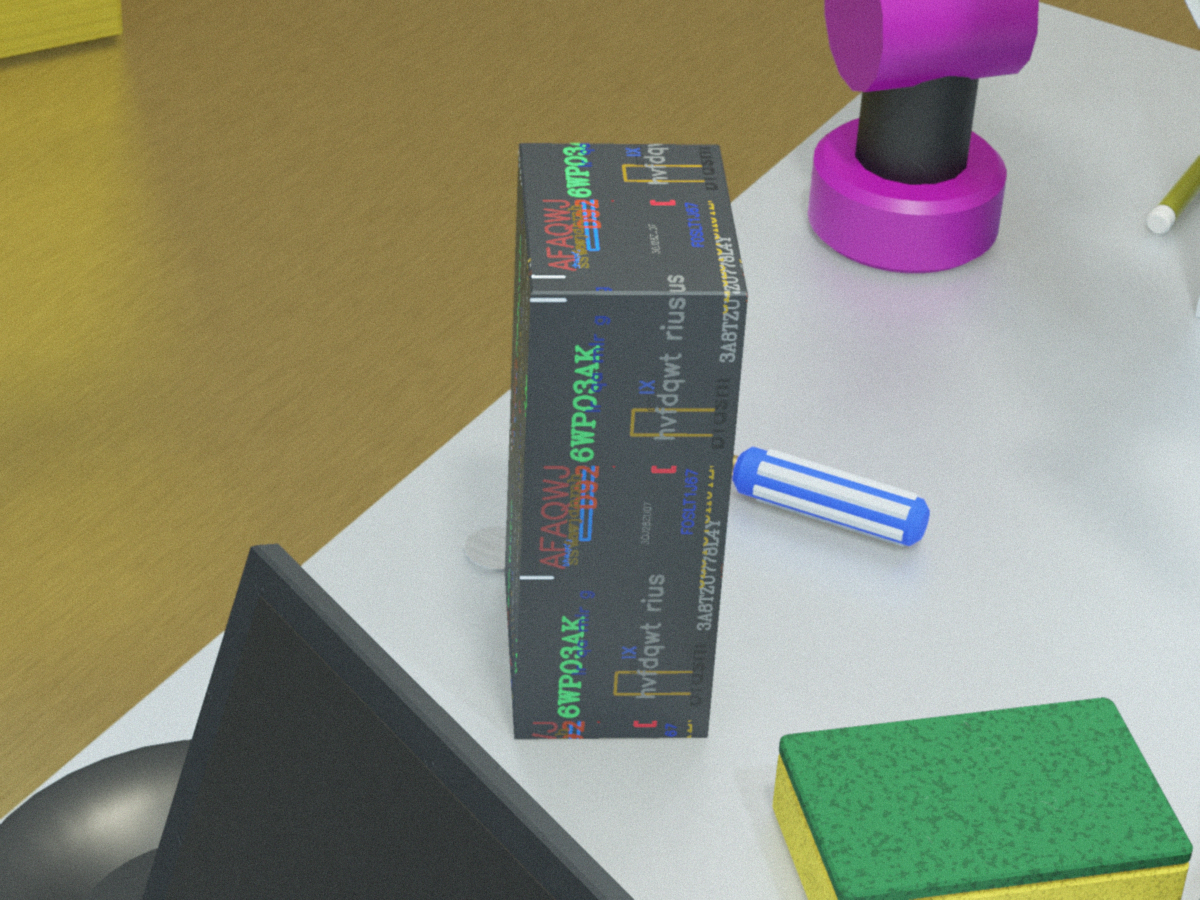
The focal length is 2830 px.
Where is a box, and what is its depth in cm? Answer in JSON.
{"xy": [620, 437], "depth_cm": 86.4}
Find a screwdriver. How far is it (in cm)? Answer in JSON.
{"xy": [831, 496], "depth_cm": 102.6}
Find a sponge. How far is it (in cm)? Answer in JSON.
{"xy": [980, 809], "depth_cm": 87.3}
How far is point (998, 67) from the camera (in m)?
1.14
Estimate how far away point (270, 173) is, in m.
2.82
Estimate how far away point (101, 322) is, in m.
2.59
